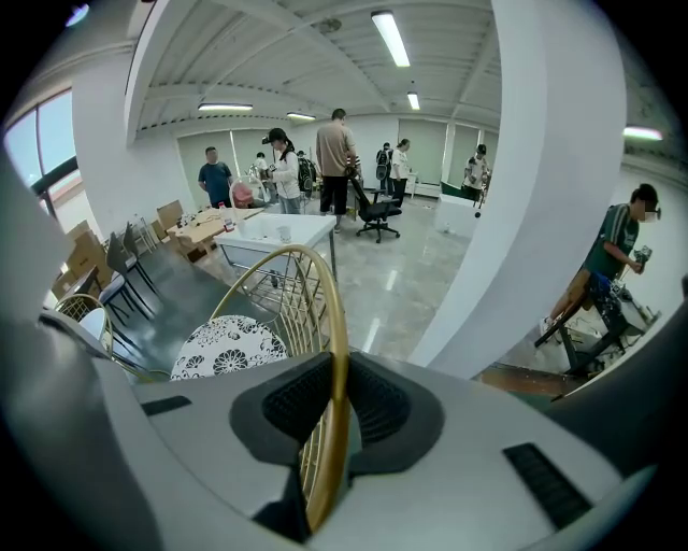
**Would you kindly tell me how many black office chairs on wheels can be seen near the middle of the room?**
Just one.

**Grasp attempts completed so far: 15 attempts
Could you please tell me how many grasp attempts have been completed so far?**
So far, 15 grasp attempts have been completed.

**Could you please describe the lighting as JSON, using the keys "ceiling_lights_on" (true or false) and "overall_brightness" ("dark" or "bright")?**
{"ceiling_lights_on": true, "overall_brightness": "bright"}

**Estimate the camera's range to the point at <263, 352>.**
The point at <263, 352> lies at roughly 0.354 m from the camera.

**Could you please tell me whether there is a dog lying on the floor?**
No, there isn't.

